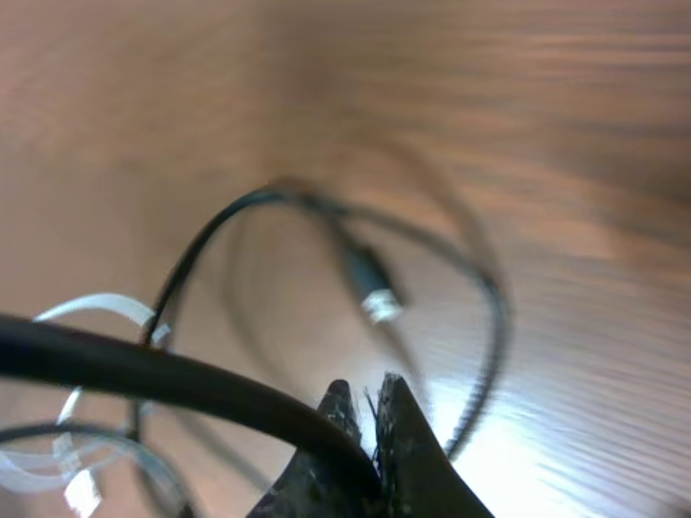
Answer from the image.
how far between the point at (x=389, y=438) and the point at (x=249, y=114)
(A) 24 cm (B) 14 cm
A
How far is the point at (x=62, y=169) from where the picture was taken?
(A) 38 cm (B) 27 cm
A
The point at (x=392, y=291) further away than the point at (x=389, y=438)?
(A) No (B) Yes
B
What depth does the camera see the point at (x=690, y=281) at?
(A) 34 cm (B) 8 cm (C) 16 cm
C
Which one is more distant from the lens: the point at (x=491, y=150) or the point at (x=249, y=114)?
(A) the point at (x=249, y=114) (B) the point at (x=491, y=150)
A
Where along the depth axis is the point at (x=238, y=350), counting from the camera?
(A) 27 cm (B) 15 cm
A
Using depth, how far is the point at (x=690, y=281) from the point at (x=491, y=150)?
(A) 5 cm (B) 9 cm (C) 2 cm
B
